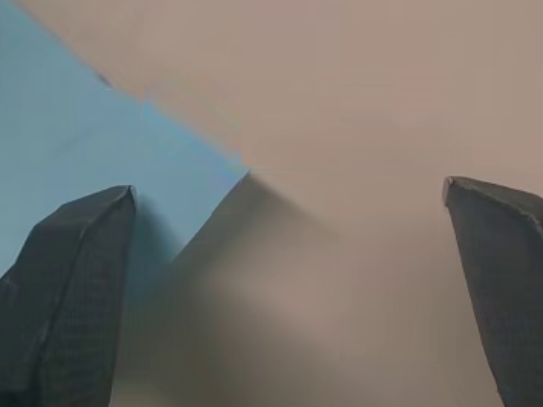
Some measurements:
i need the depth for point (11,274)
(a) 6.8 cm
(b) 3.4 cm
a
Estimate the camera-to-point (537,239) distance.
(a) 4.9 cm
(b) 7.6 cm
b
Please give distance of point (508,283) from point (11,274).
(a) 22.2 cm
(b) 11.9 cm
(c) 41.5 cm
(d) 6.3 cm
d
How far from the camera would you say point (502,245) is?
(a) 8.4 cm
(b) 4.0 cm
a
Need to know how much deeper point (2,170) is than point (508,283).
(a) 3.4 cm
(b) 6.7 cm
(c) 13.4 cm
a
